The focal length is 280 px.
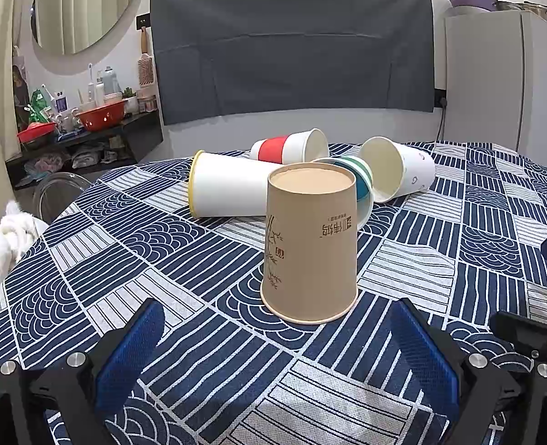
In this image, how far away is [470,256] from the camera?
0.21m

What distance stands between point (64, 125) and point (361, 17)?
1248 mm

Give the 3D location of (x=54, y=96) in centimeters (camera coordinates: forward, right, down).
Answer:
(81.3, -91.0, -52.1)

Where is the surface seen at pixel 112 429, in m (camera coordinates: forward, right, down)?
(0.100, -0.086, 0.111)

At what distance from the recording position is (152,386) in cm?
12.9

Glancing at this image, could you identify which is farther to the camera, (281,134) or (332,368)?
(281,134)

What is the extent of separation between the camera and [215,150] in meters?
1.09

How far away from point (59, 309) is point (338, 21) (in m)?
1.15

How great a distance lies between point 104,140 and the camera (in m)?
0.80

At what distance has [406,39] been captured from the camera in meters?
0.89

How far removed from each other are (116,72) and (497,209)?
4.046ft

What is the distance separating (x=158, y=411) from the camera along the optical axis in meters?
0.12

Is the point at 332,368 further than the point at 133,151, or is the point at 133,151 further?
the point at 133,151

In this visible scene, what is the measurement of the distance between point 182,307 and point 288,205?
108 millimetres

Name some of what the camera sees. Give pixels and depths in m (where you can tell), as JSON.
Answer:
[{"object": "brown cup", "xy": [309, 244], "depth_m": 0.148}, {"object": "dark cloth", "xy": [293, 46], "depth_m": 0.894}, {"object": "red-banded cup", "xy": [291, 147], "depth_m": 0.326}, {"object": "cluttered shelf", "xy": [90, 135], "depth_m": 0.706}, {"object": "white fridge", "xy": [509, 80]}, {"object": "tablecloth", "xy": [167, 272], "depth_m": 0.221}]

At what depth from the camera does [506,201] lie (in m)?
0.30

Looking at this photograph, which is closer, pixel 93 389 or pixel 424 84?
pixel 93 389

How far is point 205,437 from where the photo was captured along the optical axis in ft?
0.34
